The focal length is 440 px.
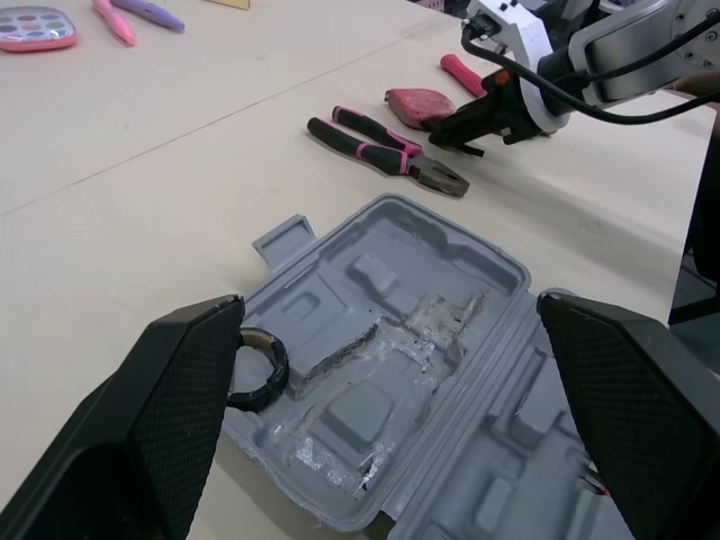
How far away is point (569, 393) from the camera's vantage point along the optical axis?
0.301 feet

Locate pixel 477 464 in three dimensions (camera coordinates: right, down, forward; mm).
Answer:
(56, 89, 202)

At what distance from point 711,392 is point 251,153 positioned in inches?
14.25

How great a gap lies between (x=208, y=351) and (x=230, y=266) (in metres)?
0.213

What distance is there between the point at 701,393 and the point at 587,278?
0.286m

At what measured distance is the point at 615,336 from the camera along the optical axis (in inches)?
2.91

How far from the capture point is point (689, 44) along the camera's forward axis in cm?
26.5

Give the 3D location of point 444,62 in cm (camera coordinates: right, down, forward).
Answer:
(11.4, -26.6, 55.7)

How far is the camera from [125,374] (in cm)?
6.4

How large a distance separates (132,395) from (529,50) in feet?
1.222

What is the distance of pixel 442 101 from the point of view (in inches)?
17.88

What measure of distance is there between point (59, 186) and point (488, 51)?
335 mm

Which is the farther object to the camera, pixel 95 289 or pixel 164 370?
pixel 95 289

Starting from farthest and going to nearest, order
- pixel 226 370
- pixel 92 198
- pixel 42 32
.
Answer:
pixel 42 32, pixel 92 198, pixel 226 370

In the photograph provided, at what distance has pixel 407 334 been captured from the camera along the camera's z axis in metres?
0.252

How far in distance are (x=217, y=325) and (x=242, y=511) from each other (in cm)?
14.1

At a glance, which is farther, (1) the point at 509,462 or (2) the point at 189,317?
(1) the point at 509,462

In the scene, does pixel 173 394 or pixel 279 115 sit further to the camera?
pixel 279 115

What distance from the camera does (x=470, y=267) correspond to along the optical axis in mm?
294

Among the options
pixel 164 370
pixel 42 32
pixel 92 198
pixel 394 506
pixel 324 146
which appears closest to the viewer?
pixel 164 370

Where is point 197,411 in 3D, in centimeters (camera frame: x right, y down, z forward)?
(-2.7, 2.4, 7.6)

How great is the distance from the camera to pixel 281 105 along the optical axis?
1.435ft

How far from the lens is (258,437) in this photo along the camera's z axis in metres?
0.202
